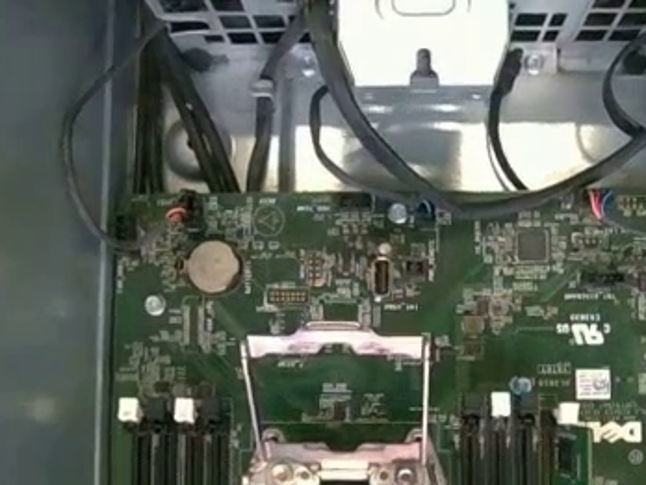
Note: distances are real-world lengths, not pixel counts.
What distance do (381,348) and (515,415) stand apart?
58mm

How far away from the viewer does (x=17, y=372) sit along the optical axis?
8.82 inches

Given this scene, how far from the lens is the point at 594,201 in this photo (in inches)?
10.33

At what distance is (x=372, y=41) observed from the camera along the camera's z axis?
215mm

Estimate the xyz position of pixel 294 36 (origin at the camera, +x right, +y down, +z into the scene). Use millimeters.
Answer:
(-10, -79, 296)

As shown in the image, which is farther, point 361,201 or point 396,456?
point 361,201

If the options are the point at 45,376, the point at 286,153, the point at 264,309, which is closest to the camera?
the point at 45,376

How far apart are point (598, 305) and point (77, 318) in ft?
0.63

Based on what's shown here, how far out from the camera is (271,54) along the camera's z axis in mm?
309

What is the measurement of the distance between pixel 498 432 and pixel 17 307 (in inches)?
6.60

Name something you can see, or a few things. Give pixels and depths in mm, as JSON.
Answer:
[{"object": "cpu cover", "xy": [338, 378], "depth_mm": 278}]

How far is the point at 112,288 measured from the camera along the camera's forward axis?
295 millimetres

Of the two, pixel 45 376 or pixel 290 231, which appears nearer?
pixel 45 376

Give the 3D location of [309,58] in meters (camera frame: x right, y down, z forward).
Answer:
(-0.005, -0.074, 0.312)

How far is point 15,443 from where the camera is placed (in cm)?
22.1

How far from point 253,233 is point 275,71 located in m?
0.07

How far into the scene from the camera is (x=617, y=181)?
0.957ft

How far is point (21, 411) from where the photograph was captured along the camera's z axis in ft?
0.74
